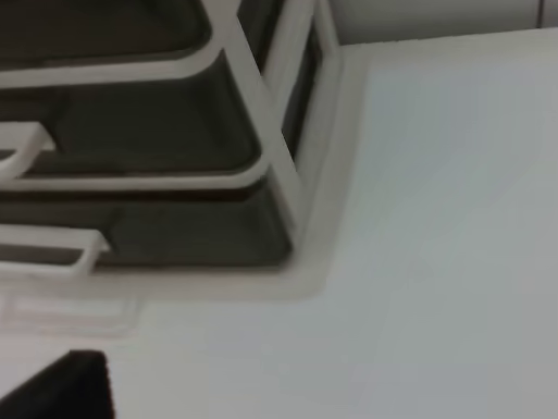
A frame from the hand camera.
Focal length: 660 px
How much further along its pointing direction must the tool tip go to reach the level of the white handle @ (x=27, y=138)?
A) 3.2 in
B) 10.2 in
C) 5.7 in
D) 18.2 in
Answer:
B) 10.2 in
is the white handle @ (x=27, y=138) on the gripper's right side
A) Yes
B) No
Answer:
B) No
